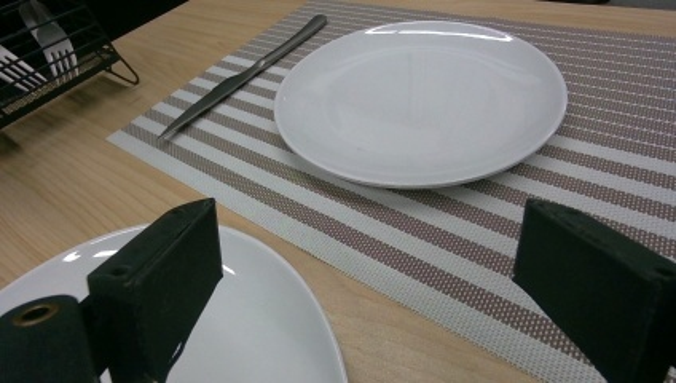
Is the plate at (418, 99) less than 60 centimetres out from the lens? yes
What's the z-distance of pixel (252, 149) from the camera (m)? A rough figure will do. 0.26 metres
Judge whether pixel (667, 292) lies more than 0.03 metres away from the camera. yes
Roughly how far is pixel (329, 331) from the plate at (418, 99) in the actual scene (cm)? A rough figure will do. 19 centimetres
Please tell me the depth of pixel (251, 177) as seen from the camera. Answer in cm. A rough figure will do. 24 centimetres
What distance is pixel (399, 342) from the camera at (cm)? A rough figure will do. 15 centimetres
